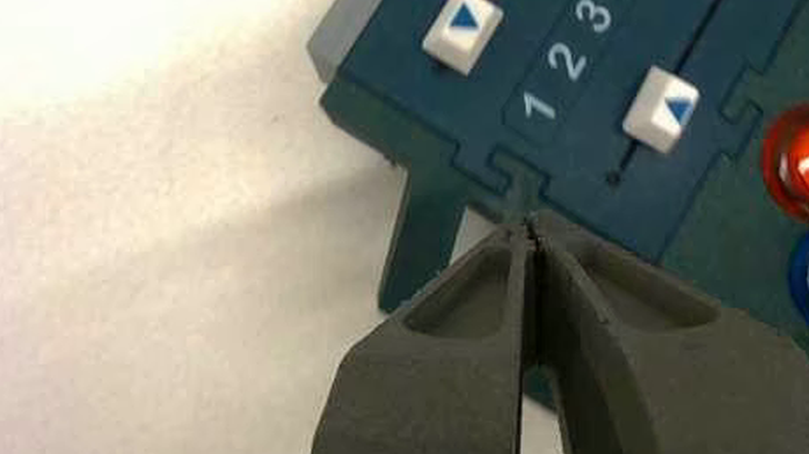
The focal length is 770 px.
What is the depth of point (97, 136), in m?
0.272
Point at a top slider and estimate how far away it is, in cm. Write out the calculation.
Location: (461, 29)
Edge pixels: (437, 14), (485, 44)
Size in pixels = sqrt((485 - 437)^2 + (44 - 14)^2) = 57 px
Real size ≈ 1.4 cm
Depth = focal length * real size / size in pixels = 770 * 1.4 / 57 = 18.9 cm
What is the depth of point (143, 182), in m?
0.273
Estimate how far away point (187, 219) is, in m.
0.275
